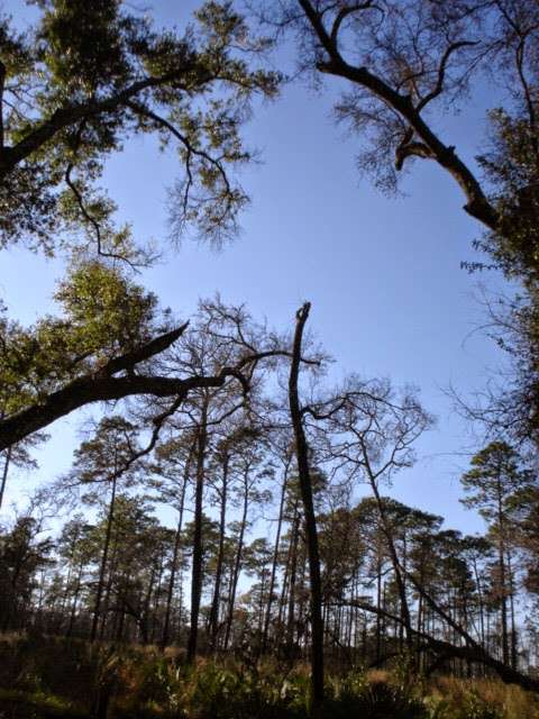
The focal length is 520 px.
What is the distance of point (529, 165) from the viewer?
5.71 meters

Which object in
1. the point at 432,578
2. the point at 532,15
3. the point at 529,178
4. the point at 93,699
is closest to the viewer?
the point at 529,178

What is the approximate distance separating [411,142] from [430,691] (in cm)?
1058

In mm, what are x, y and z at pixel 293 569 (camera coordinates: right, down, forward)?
(987, 8565, 21453)

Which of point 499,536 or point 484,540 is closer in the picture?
point 499,536

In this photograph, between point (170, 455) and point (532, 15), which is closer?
point (532, 15)

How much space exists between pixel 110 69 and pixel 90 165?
5.88 ft

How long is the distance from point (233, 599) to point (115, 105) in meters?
28.4

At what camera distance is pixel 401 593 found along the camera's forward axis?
13.8 m

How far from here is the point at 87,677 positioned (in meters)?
15.0

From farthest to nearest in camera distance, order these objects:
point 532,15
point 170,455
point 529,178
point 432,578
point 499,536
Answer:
1. point 432,578
2. point 499,536
3. point 170,455
4. point 532,15
5. point 529,178

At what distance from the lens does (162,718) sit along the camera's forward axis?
9062 millimetres

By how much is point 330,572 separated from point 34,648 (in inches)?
431

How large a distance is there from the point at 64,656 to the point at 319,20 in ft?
64.8

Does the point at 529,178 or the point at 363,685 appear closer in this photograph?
the point at 529,178

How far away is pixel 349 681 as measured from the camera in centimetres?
974

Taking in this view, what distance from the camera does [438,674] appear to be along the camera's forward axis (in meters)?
15.9

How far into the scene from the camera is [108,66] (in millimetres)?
8523

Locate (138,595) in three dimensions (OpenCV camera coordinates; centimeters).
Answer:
(-1185, 2140, 4750)

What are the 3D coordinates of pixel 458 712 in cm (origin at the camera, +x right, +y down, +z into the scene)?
(317, 592, 879)

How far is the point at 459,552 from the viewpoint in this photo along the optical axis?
3544cm

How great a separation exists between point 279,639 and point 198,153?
34.4 feet

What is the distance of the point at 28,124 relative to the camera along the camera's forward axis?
8.82 meters
